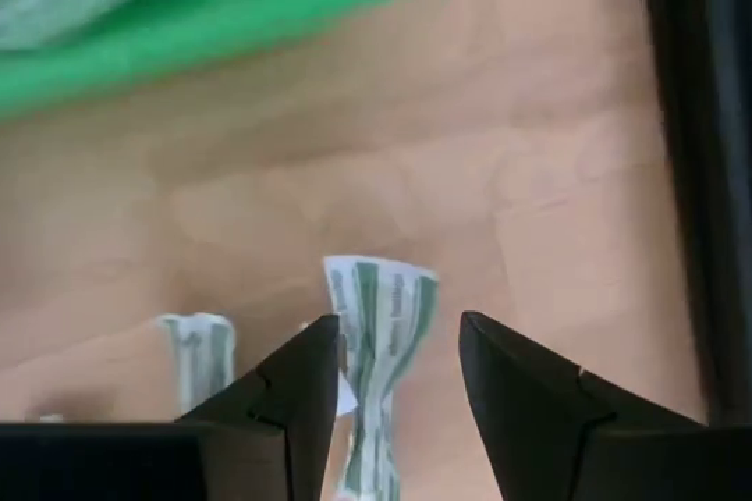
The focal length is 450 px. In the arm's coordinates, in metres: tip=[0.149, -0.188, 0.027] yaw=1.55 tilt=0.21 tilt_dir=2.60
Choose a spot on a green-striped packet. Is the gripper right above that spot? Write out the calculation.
Green-striped packet: pixel (202, 331)
Going straight down, the gripper lands at: (379, 293)
Error right in the image ≈ -0.055 m
Error up in the image ≈ -0.010 m
Image right, in the arm's axes = (cos(yaw), sin(yaw)) = (cos(1.55), sin(1.55)) = (0.021, 1.000)
Image up, in the arm's axes = (-sin(yaw), cos(yaw)) = (-1.000, 0.021)
Move = error right * image right + error up * image up = -0.055 * (0.021, 1.000) + (-0.010) * (-1.000, 0.021) = (0.009, -0.055) m
Target = tip + move = (0.149, -0.188) + (0.009, -0.055) = (0.158, -0.243) m
Length of the move = sqrt(0.009^2 + (-0.055)^2) = 0.056 m
Lined up (within 0.02 m)? 0.056 >= 0.02, so no
